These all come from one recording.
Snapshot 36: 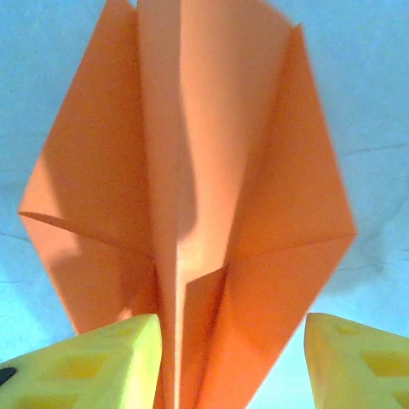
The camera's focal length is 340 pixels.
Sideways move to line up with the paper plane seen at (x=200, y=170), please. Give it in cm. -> left 1.0
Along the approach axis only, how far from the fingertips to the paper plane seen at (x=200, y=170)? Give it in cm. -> 3.3
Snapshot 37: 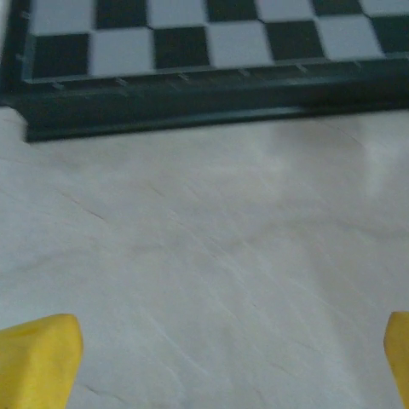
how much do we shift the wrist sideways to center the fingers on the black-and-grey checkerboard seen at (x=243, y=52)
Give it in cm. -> right 0.9
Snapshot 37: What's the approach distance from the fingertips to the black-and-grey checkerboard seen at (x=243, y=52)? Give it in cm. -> 18.8
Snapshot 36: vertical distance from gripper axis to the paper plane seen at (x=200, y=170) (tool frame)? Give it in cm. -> up 3.5
